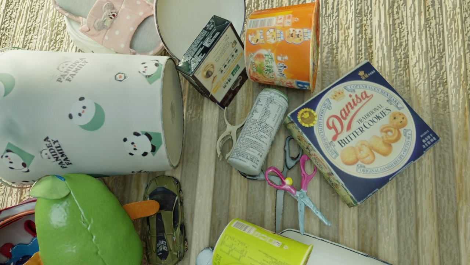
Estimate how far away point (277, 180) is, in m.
0.57
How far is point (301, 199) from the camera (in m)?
0.54
